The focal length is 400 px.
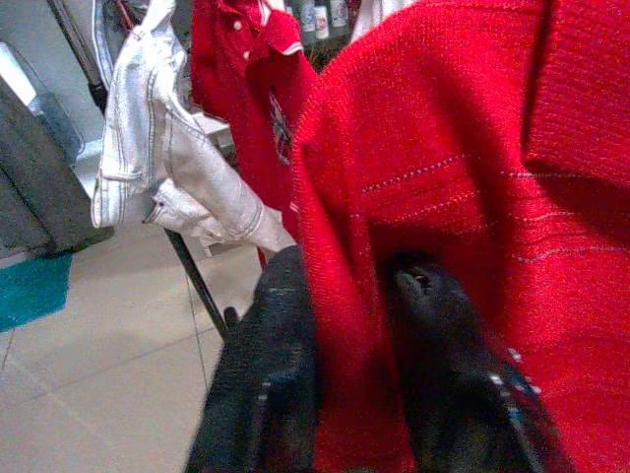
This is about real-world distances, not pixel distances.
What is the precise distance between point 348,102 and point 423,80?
0.01m

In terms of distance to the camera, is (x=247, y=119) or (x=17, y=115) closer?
(x=247, y=119)

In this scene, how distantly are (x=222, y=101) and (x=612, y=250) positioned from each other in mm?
696

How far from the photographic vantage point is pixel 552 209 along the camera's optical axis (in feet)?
0.25

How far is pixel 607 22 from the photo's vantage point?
65mm

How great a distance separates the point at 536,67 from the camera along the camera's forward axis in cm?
7.0

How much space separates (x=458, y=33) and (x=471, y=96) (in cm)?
1.0

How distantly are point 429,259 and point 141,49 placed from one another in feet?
1.48

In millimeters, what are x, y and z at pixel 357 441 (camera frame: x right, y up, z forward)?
(7, -38, 74)

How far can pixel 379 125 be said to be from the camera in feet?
0.23

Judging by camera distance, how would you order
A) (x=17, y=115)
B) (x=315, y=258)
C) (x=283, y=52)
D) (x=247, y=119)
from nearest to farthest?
(x=315, y=258) < (x=283, y=52) < (x=247, y=119) < (x=17, y=115)

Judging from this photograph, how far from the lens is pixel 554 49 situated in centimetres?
6.9

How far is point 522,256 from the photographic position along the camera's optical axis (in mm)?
78

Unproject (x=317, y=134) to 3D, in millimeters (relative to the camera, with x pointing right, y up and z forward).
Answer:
(0, 17, 67)

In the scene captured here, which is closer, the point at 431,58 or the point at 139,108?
the point at 431,58

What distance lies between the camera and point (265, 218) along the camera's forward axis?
558 millimetres

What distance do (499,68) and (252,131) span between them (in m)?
0.60

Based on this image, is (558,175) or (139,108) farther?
(139,108)

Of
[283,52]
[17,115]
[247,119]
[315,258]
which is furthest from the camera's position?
[17,115]

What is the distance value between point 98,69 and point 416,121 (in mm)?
580

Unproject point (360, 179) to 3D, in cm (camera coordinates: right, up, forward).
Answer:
(0.8, 1.0, 7.2)

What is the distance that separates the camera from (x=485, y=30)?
0.217 ft

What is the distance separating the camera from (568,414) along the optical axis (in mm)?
105
